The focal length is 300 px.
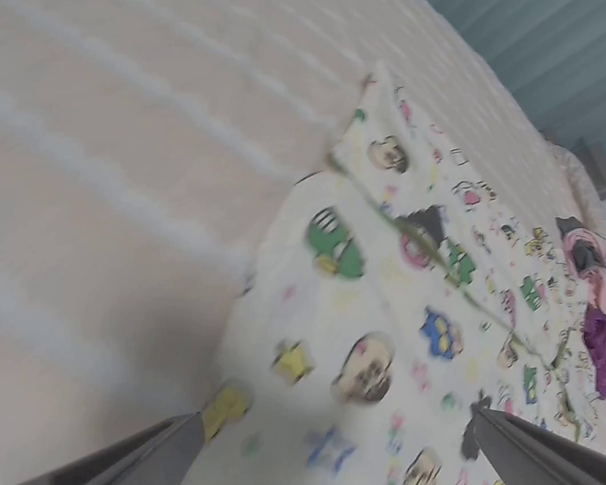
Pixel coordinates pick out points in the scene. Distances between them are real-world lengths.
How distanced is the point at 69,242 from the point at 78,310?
32 millimetres

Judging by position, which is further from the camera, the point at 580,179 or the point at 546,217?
the point at 580,179

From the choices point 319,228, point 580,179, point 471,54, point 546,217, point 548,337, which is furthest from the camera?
point 580,179

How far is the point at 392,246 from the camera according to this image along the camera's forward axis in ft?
0.726

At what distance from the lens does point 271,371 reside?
5.37 inches

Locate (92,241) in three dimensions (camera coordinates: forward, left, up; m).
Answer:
(0.126, 0.099, 0.002)

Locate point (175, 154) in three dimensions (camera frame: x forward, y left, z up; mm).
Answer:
(166, 74, 52)

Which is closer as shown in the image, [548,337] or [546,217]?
[548,337]

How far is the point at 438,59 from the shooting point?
54.5 centimetres

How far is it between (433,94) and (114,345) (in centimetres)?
50.7

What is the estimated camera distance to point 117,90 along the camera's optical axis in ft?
0.530

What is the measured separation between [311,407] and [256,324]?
0.051 meters

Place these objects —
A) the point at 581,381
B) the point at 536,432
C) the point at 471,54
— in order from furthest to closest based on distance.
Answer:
the point at 471,54
the point at 581,381
the point at 536,432

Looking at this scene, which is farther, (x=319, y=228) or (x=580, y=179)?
(x=580, y=179)

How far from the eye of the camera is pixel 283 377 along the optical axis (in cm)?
13.8

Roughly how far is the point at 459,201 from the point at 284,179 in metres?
0.226

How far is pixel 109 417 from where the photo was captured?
99 mm

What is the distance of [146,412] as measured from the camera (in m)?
0.107

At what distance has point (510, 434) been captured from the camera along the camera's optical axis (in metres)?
0.057

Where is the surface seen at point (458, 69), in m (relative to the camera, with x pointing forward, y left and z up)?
(0.612, -0.362, 0.430)

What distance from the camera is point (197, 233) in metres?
0.154

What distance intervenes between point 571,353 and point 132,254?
60.7 centimetres

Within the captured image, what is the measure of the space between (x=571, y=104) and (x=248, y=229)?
1.914 meters
